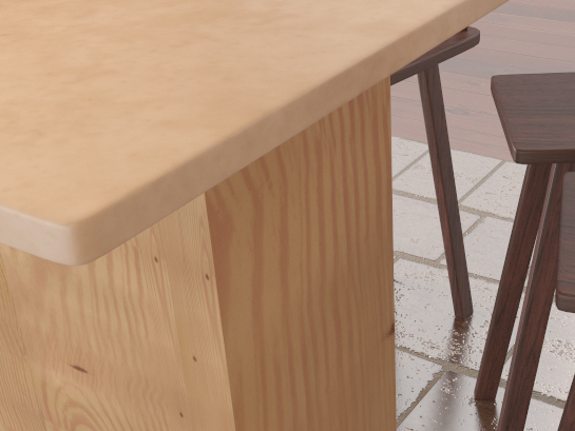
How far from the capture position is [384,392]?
2054 millimetres

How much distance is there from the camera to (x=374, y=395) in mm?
2013

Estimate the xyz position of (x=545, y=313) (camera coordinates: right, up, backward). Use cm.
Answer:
(53, -20, -192)

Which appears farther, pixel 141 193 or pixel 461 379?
pixel 461 379

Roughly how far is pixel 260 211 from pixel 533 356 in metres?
0.79

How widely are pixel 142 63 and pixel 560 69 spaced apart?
3.74m

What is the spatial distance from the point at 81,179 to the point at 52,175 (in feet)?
0.10

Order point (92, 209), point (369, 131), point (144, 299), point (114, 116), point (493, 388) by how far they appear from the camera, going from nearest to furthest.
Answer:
point (92, 209) → point (114, 116) → point (144, 299) → point (369, 131) → point (493, 388)

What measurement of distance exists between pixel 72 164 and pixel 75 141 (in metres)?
0.05

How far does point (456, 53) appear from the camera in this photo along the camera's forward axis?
2.23 meters

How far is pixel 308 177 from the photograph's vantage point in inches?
62.8

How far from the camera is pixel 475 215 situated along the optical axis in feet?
10.6

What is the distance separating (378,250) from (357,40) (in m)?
0.89

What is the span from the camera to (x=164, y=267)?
151 cm

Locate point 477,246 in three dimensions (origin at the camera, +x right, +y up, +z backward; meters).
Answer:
(0.62, -0.10, -3.05)

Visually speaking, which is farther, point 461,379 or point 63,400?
point 461,379

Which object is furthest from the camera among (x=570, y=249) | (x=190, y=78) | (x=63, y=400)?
(x=63, y=400)

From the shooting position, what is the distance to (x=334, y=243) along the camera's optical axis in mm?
1721

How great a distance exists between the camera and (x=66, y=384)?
1864 millimetres

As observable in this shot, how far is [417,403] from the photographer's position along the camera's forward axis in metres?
2.39

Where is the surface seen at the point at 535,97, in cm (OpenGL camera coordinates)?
(50, 24, -190)

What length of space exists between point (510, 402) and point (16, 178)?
1.49 metres

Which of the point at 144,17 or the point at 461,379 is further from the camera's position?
the point at 461,379
